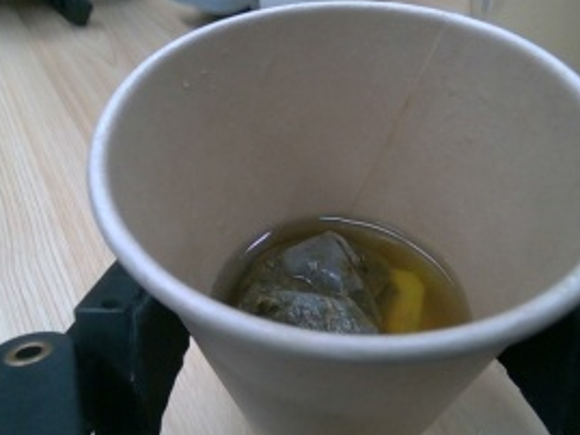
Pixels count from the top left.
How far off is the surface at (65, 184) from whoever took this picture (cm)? 23.0 cm.
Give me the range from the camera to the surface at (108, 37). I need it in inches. 13.8 in.
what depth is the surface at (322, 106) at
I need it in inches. 4.2 in.
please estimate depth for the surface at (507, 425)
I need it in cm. 14.1 cm.
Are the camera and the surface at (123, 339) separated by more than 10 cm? No.
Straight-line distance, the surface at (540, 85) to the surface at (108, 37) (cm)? 34.7 cm.
